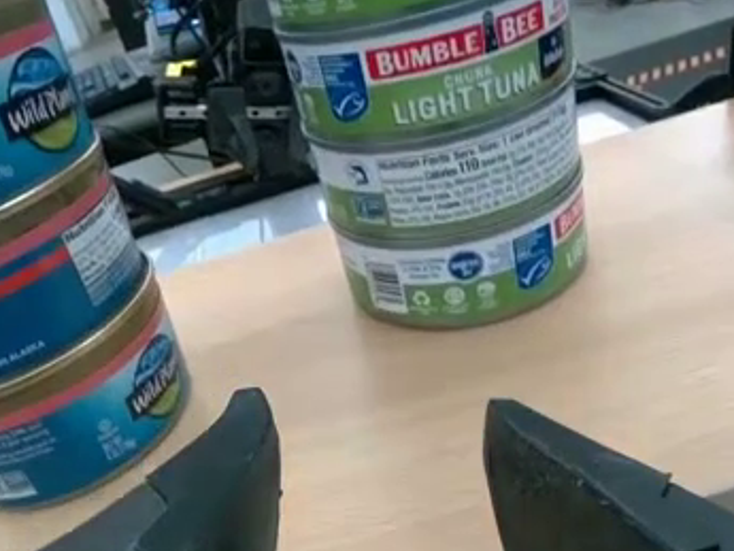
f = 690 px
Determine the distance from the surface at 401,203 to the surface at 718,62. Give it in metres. 3.662 m.
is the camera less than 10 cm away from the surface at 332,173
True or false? False.
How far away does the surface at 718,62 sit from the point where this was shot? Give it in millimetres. 3339 mm.
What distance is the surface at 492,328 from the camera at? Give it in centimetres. 21.4 cm.
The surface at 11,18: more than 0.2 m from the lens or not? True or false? False.
